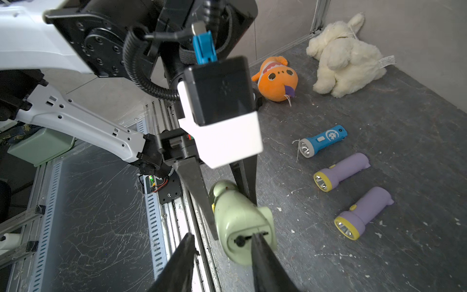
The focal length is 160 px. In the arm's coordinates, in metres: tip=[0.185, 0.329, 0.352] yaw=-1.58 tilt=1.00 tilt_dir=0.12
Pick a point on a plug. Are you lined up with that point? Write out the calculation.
Plug: at (240, 241)
Going straight down, the gripper lands at: (230, 240)
Gap right in the image ≈ 0.006 m
Gap up in the image ≈ 0.000 m
Image right, in the arm's axes = (cos(yaw), sin(yaw)) = (cos(-1.58), sin(-1.58)) = (-0.009, -1.000)
Image up, in the arm's axes = (-sin(yaw), cos(yaw)) = (1.000, -0.009)
Move = gap right × image right + gap up × image up = 0.006 × (-0.009, -1.000) + 0.000 × (1.000, -0.009) = (0.000, -0.006) m
Target = tip + move = (0.185, 0.329) + (0.000, -0.006) = (0.185, 0.323) m
Distance to move = √(0.000² + (-0.006)²) = 0.006 m
Lined up (within 0.02 m)? 0.006 < 0.02, so yes
